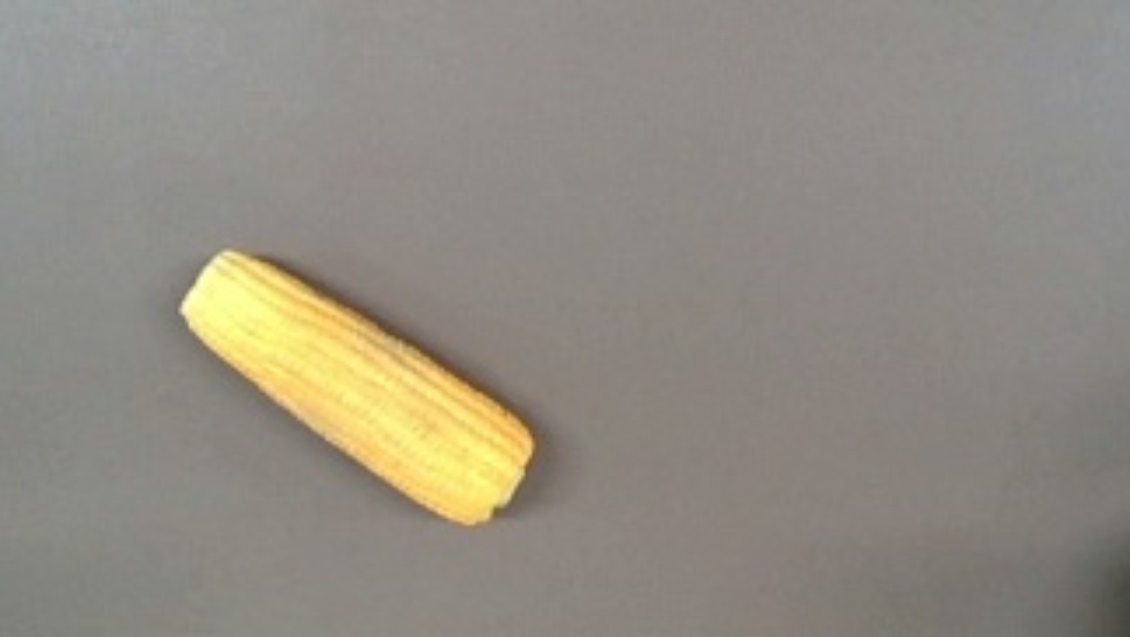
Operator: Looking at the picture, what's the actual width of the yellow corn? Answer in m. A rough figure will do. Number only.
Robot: 0.05
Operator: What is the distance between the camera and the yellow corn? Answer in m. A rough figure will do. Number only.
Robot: 0.54
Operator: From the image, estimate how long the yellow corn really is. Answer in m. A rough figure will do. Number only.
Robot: 0.15
